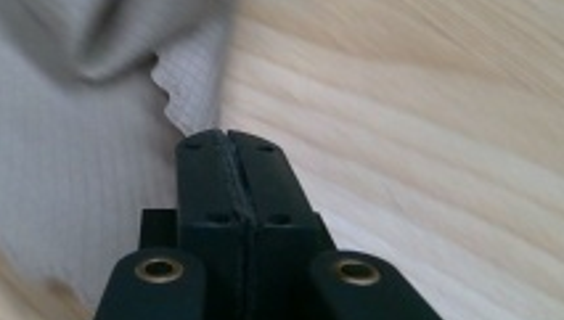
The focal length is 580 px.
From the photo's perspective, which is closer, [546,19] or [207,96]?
[207,96]

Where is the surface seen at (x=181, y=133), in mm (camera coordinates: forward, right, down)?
(126, -23, -6)

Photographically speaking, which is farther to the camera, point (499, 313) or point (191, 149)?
point (499, 313)

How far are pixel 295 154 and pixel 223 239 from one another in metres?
0.066

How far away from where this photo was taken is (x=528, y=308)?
0.139 meters

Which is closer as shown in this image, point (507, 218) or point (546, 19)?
point (507, 218)

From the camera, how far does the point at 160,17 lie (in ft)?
0.395

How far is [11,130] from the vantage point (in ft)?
0.413

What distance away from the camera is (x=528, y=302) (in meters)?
0.139

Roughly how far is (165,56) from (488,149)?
3.38 inches

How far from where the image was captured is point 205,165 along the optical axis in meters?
0.093

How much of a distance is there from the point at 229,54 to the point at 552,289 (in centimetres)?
9.4

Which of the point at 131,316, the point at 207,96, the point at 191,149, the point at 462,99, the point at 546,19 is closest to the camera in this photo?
the point at 131,316

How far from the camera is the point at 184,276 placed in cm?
6.9

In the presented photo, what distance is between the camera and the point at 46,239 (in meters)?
0.116

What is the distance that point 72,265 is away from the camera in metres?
0.112

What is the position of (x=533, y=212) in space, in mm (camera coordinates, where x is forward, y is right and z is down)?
(151, 59, 13)

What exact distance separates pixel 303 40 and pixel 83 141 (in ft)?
0.222

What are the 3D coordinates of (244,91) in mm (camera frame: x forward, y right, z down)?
(147, -10, -17)

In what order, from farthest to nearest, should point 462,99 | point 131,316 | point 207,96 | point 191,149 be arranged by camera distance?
point 462,99, point 207,96, point 191,149, point 131,316

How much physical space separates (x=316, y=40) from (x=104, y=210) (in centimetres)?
7.9

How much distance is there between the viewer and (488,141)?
158mm
